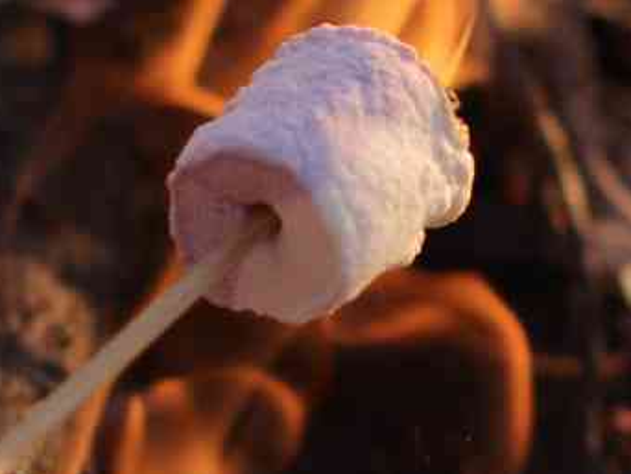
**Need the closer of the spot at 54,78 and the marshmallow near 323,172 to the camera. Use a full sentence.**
When the spot at 54,78 and the marshmallow near 323,172 are compared by distance to the camera, the closer is the marshmallow near 323,172.

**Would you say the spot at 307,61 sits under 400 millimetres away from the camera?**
Yep

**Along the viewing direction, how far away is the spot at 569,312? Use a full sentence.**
The spot at 569,312 is at a depth of 326 millimetres.

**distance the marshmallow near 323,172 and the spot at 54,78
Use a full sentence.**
The 3D distance between the marshmallow near 323,172 and the spot at 54,78 comes to 90 millimetres.

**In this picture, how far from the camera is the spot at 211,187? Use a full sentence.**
From the viewpoint of this photo, the spot at 211,187 is 266 millimetres away.

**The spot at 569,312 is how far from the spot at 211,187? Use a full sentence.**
The straight-line distance between the spot at 211,187 and the spot at 569,312 is 78 millimetres.

